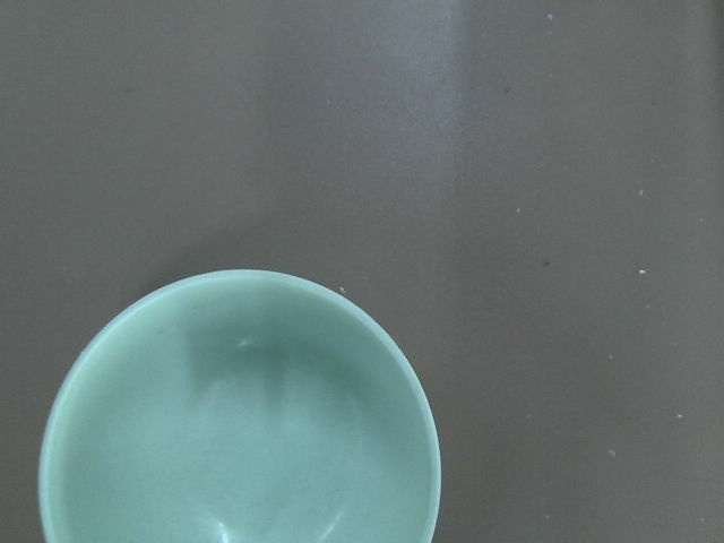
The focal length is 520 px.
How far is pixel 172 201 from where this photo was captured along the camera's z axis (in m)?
0.247

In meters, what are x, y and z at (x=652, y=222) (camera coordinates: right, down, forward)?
(0.133, -0.022, 0.240)

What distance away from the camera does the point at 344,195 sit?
0.245 m

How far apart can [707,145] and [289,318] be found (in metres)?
0.209

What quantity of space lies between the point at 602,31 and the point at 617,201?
8.5 centimetres

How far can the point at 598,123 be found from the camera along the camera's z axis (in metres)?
0.247

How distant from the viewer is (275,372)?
0.229 metres

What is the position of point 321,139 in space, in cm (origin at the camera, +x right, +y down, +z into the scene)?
(-2.0, -6.2, 24.9)

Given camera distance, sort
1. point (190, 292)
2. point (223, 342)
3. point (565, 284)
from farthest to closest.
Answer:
1. point (565, 284)
2. point (223, 342)
3. point (190, 292)

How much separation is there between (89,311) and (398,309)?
0.465 ft

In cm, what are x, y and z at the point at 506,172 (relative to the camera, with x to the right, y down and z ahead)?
(6.7, -4.6, 24.5)

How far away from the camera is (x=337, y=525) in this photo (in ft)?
0.721

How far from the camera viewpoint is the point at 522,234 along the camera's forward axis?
9.48 inches

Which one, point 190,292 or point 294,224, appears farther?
point 294,224

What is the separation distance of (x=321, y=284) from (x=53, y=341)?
125 mm

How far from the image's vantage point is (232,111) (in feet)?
0.828

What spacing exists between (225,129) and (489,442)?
189 mm

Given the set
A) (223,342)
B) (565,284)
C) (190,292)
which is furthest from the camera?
(565,284)

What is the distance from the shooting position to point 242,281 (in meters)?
0.185

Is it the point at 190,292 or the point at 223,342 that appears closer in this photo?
the point at 190,292

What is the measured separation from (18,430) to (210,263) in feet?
0.371

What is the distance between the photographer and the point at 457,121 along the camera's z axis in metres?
0.249
